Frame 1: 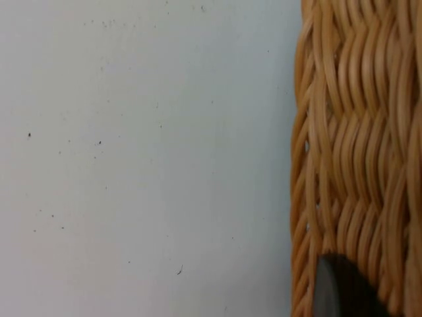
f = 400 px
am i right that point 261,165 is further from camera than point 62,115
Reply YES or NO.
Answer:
YES
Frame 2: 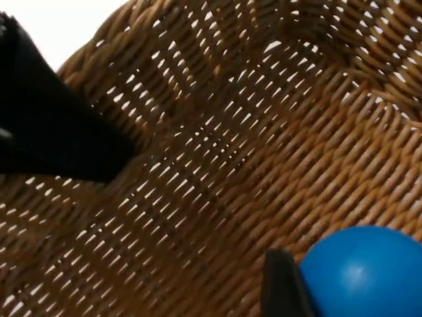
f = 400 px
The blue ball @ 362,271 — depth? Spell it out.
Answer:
ten centimetres
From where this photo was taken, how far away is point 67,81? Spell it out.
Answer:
sixteen centimetres
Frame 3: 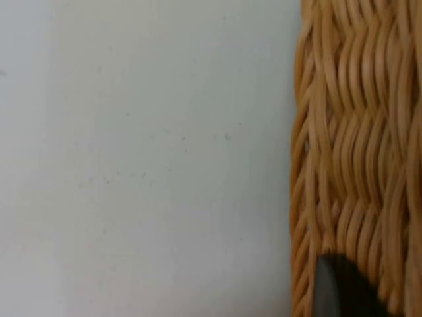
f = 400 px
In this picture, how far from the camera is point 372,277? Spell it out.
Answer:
twelve centimetres
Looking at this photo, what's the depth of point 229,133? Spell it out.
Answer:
eighteen centimetres
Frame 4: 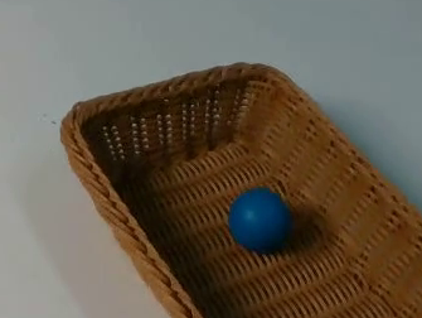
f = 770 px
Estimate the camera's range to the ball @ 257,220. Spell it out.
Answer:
fifty-two centimetres
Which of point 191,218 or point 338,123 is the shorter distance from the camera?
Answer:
point 191,218
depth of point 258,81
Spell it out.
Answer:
sixty-one centimetres
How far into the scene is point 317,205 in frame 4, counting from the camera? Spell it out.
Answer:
fifty-nine centimetres
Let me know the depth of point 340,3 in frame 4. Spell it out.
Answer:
eighty-two centimetres
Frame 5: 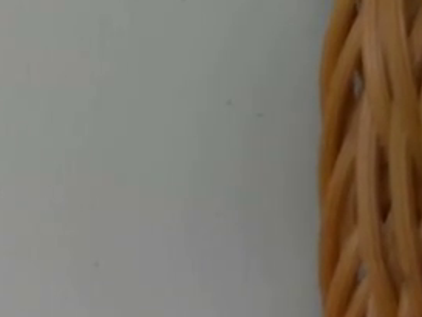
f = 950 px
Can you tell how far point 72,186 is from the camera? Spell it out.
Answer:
seventeen centimetres
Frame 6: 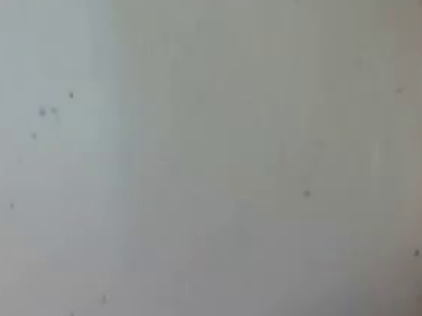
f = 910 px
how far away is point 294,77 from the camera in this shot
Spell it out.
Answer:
twelve centimetres
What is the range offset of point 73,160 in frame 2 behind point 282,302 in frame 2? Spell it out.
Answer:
eight centimetres
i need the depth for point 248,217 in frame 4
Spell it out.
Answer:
fifty-three centimetres
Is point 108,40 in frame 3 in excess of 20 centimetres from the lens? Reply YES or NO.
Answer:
NO
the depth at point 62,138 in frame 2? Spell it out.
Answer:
sixteen centimetres
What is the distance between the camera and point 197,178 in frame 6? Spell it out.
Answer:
eleven centimetres
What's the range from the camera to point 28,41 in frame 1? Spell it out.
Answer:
eighteen centimetres
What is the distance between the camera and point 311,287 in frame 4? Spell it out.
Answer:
fifty-four centimetres
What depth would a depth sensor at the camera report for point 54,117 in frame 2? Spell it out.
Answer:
fifteen centimetres
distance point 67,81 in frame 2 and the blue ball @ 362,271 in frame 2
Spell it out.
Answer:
thirteen centimetres
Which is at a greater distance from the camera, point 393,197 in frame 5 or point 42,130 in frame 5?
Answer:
point 42,130 in frame 5
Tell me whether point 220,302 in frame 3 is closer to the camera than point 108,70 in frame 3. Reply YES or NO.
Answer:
NO
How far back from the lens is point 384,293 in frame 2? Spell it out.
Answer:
ten centimetres
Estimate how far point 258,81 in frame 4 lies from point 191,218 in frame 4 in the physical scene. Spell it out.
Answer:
twelve centimetres
